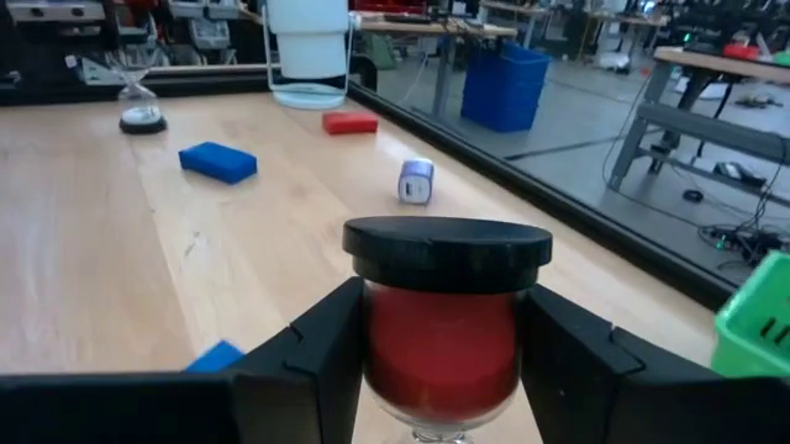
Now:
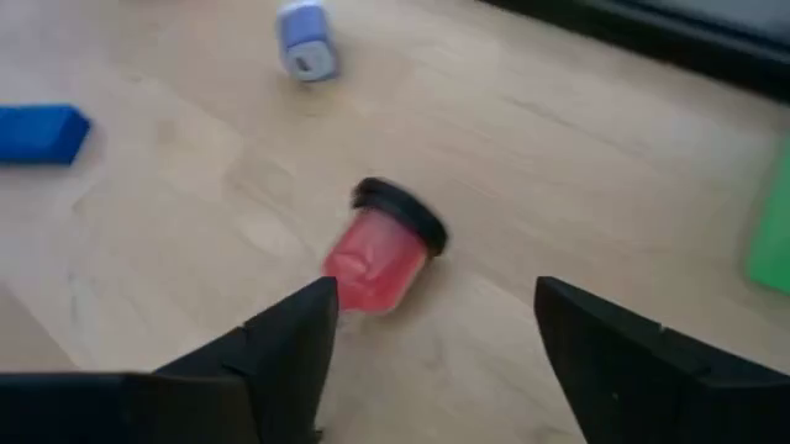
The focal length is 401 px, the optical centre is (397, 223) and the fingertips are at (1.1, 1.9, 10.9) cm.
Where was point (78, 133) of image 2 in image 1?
[248, 172]
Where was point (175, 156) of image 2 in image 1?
[300, 205]
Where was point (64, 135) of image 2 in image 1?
[241, 168]
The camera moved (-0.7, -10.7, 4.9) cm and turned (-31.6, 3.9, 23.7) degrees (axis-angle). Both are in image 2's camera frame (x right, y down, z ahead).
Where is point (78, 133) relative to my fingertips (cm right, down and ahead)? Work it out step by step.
Match in image 1: (248, 172)
Lens distortion: small
Corrected for the turn = (248, 172) rotated by (31.6, -3.9, -23.7) degrees = (118, 1)
Disparity in y = 1 - 133 = -132 px
Pixels from centre = 1 - 223 = -222 px
Depth = (focal length × move down - pixels from centre × move ahead) / disparity = (401 × (-10.7) - (-222) × 4.9) / (-132) = (-4290.7 - (-1087.8)) / (-132) = -3202.9 / (-132) = 24.3 cm
Right of the camera ≈ -19.6 cm
Down from the camera ≈ -5.5 cm
Offset = (right, down, depth) - fingertips = (-19.6, -5.5, 24.3) - (1.1, 1.9, 10.9) = (-20.7, -7.4, 13.4) cm
Between the fingers? no
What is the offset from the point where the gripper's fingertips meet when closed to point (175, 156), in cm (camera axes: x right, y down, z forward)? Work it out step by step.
Match in image 1: (300, 205)
Lens distortion: small
Corrected for the turn = (300, 205) rotated by (31.6, -3.9, -23.7) degrees = (201, 16)
Disparity in y = 16 - 156 = -140 px
Pixels from centre = 16 - 223 = -207 px
Depth = (focal length × move down - pixels from centre × move ahead) / disparity = (401 × (-10.7) - (-207) × 4.9) / (-140) = (-4290.7 - (-1014.3)) / (-140) = -3276.4 / (-140) = 23.4 cm
Right of the camera ≈ -13.1 cm
Down from the camera ≈ -4.0 cm
Offset = (right, down, depth) - fingertips = (-13.1, -4.0, 23.4) - (1.1, 1.9, 10.9) = (-14.2, -5.9, 12.5) cm
Between the fingers? no
